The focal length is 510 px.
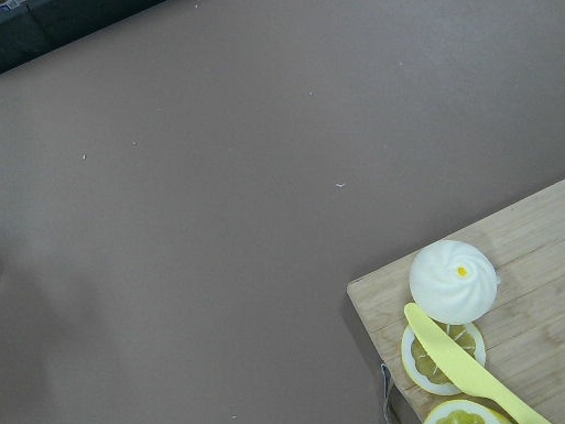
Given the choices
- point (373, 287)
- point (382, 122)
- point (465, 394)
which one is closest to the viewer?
point (465, 394)

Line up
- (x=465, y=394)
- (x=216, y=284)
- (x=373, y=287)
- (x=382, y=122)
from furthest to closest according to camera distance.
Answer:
(x=382, y=122), (x=216, y=284), (x=373, y=287), (x=465, y=394)

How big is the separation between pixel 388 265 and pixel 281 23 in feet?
0.86

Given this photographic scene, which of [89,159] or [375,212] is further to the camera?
[89,159]

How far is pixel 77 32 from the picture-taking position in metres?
0.51

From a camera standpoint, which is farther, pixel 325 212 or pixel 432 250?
pixel 325 212

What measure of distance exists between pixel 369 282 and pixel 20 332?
283 millimetres

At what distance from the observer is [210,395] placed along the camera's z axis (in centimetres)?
38.3

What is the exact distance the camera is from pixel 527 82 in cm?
45.1

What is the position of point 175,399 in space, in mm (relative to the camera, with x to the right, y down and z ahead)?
(-80, 141, 385)

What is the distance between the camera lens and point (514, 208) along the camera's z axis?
397 mm

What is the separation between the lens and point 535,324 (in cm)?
36.5

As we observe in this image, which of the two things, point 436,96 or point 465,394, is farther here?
point 436,96

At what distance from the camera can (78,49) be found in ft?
1.68

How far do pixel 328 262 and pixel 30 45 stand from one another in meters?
0.36

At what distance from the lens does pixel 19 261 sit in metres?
0.44

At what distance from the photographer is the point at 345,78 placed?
469 millimetres

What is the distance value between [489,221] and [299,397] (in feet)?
0.64

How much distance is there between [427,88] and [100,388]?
0.37 meters

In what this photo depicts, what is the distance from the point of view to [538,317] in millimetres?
366

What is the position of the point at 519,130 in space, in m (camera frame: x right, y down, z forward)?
(0.201, -0.069, 0.435)

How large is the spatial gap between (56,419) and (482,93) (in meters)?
0.44

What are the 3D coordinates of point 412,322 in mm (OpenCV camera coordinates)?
(92, 78, 365)
